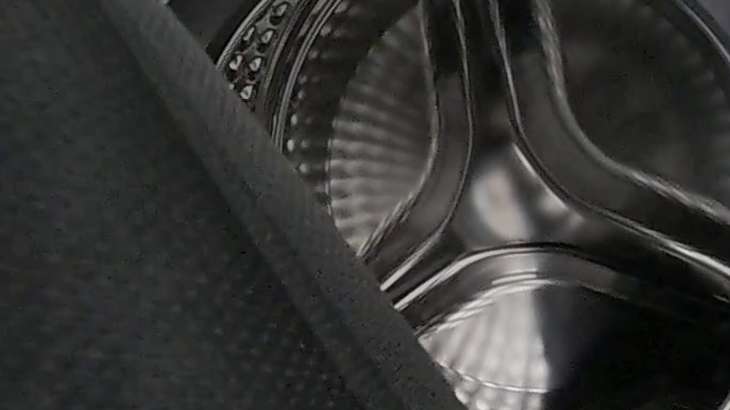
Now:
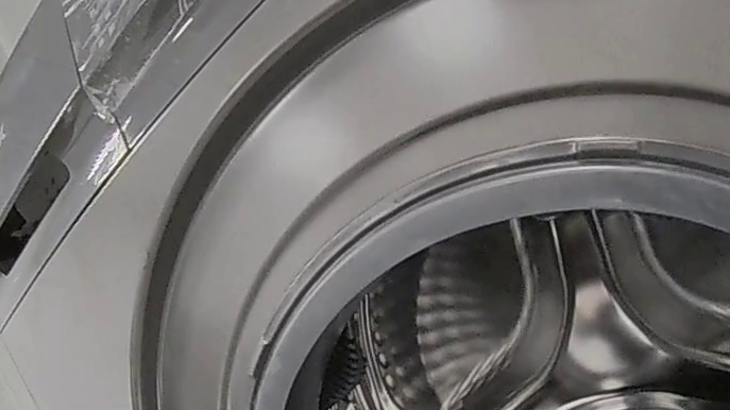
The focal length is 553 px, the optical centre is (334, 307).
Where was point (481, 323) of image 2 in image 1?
[389, 170]
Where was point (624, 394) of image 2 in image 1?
[526, 252]
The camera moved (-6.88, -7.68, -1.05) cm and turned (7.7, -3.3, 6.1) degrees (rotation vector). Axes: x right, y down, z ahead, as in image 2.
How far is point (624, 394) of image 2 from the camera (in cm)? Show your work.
Match in image 1: (526, 252)
Lens distortion: too large to triangulate
Depth by eye ≈ 44.1 cm
